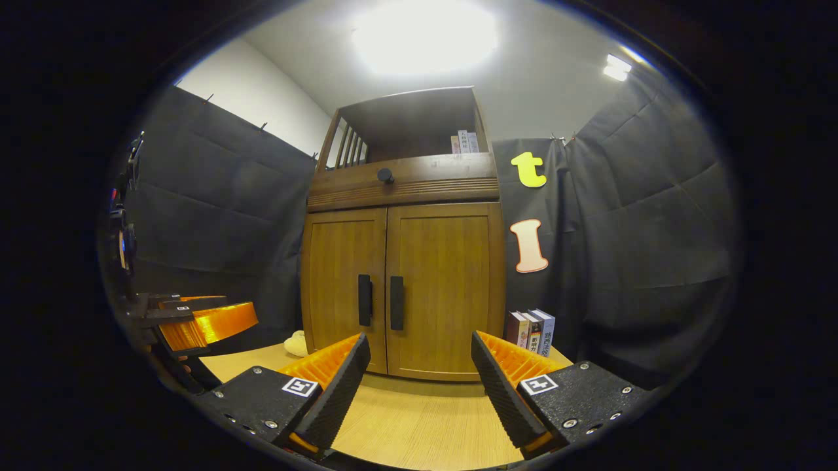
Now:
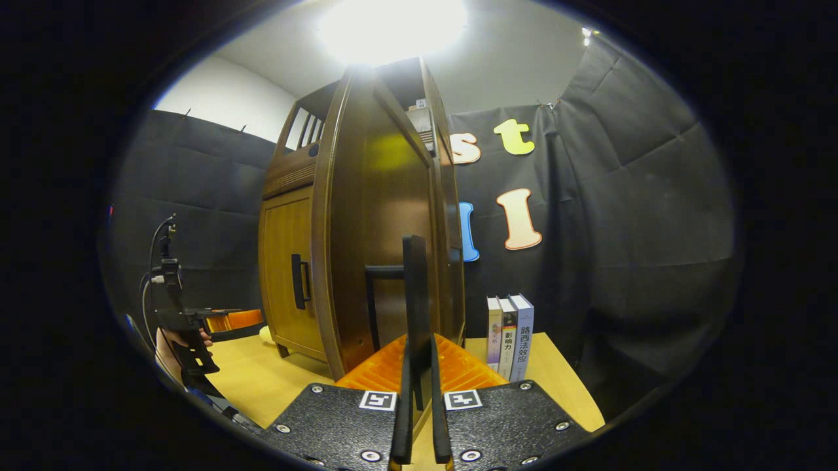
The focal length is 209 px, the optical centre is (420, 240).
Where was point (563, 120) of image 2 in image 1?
[575, 158]
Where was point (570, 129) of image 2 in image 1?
[581, 167]
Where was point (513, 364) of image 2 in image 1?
hidden
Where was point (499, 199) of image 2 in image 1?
[512, 227]
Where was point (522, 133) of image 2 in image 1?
[536, 167]
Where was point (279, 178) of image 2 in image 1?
[331, 194]
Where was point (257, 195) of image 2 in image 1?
[272, 199]
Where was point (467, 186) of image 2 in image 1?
hidden
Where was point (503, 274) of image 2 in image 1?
[514, 293]
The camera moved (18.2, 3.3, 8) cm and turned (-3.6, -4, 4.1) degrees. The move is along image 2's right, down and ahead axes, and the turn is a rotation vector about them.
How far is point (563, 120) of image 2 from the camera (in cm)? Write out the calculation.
Same point in image 1: (575, 158)
Lens distortion: too large to triangulate
Depth by eye ≈ 68.3 cm
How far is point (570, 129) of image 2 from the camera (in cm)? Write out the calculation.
Same point in image 1: (581, 167)
Lens distortion: too large to triangulate
Depth by eye ≈ 64.5 cm
